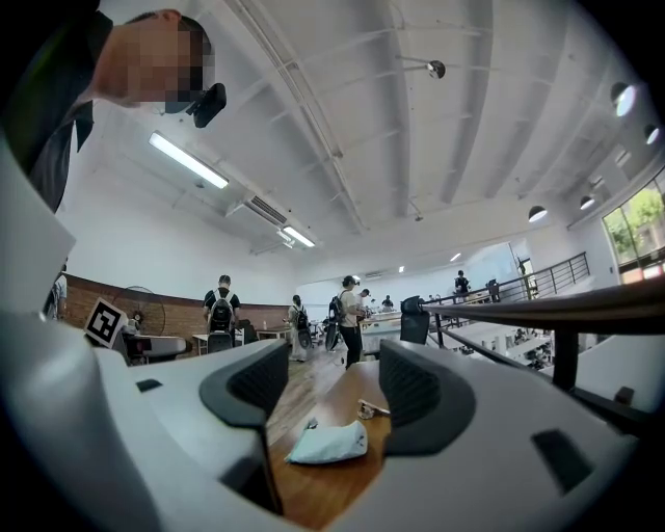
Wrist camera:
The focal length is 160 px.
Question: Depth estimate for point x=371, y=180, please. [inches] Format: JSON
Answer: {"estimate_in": 115.8}

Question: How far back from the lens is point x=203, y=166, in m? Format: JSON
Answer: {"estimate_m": 1.420}

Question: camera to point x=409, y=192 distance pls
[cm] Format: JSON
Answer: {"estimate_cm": 313.7}

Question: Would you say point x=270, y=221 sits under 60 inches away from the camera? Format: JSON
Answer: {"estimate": false}

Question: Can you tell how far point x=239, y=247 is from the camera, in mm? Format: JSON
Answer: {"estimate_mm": 3421}

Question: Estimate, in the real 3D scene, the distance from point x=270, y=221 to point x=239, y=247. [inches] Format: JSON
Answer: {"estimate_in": 55.4}

